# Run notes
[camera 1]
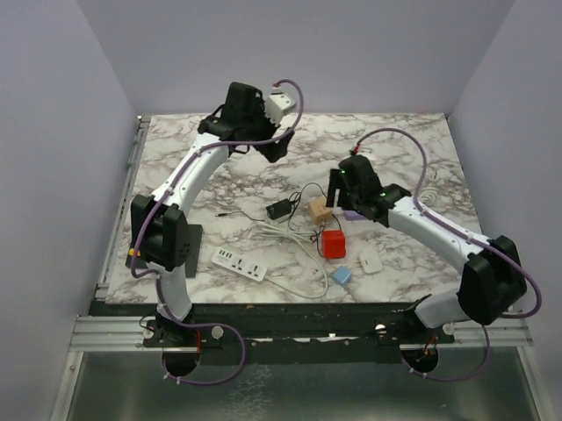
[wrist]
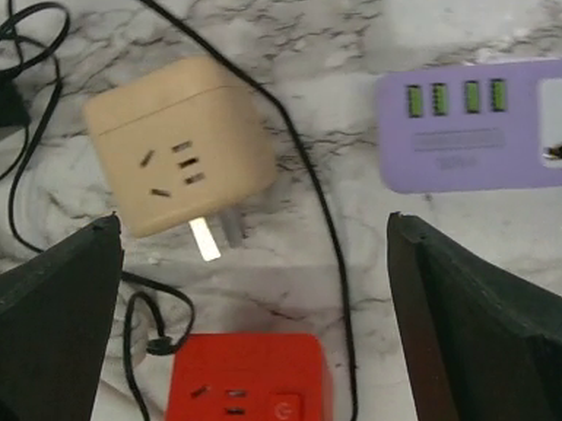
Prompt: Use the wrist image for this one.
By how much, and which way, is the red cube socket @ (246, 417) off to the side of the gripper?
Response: Left: 0.6cm.

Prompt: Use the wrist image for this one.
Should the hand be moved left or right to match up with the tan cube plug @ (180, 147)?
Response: Left.

